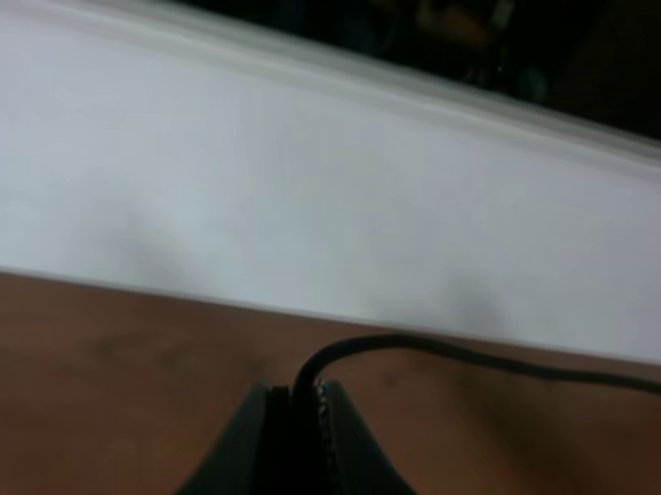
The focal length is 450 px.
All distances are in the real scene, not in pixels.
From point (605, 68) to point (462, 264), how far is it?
2.783ft

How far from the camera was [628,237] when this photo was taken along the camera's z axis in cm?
65.6

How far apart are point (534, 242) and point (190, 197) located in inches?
18.46

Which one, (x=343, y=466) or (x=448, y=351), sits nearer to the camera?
(x=343, y=466)

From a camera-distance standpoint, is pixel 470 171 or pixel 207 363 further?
pixel 207 363

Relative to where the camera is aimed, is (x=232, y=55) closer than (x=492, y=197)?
Yes

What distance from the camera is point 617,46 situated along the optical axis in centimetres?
115.4

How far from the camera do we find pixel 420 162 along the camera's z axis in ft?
1.733

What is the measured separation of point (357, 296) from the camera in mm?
684

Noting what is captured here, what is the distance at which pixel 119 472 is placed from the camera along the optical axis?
45.9 centimetres

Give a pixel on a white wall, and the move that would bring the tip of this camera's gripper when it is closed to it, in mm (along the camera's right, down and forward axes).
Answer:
[266, 164], offset (-66, -129, 411)

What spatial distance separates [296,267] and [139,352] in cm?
23.6

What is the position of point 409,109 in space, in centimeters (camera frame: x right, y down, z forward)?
(8.3, -14.7, 48.2)

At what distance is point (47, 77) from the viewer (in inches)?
16.20

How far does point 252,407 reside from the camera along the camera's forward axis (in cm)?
7.8

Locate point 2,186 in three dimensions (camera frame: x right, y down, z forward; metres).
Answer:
(-0.377, -0.071, 0.484)

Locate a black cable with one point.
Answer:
[433,348]

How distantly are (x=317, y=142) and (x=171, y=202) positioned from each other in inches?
7.49

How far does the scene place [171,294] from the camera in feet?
2.095
